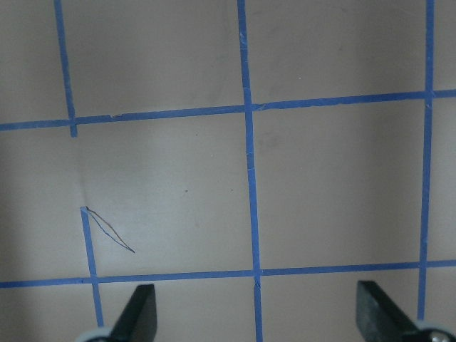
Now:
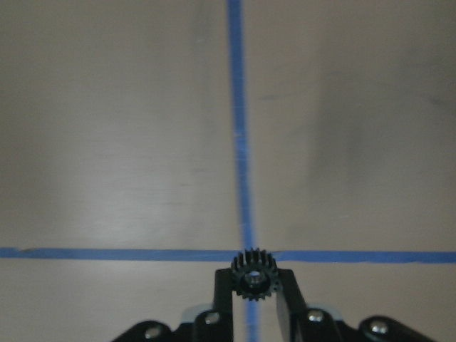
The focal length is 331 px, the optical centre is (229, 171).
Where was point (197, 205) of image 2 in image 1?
[221, 80]
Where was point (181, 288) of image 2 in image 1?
[213, 134]
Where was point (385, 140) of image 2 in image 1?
[321, 33]
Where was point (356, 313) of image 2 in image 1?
[316, 141]
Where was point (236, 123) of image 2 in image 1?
[241, 29]
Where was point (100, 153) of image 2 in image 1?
[166, 52]
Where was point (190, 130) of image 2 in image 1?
[216, 35]
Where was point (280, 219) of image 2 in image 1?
[268, 84]
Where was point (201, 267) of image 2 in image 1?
[224, 119]
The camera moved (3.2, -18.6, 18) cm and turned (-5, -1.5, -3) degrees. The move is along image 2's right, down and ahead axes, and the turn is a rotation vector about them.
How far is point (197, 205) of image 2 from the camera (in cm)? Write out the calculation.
Same point in image 1: (221, 80)
Lens distortion: small
Without the rotation = (221, 80) rotated by (5, 1.5, 3) degrees = (235, 48)
Shift in y = 48 - 205 = -157 px
Pixels from centre = 48 - 171 = -123 px
Depth = (focal length · move down - pixels from centre · move ahead) / shift = (331 · (-18.6) - (-123) · 18) / (-157) = (-6156.6 - (-2214)) / (-157) = -3942.6 / (-157) = 25.1 cm
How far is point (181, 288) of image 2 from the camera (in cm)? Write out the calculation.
Same point in image 1: (213, 134)
Lens distortion: small
Without the rotation = (213, 134) rotated by (5, 1.5, 3) degrees = (224, 104)
Shift in y = 104 - 288 = -184 px
Pixels from centre = 104 - 171 = -67 px
Depth = (focal length · move down - pixels from centre · move ahead) / shift = (331 · (-18.6) - (-67) · 18) / (-184) = (-6156.6 - (-1206)) / (-184) = -4950.6 / (-184) = 26.9 cm
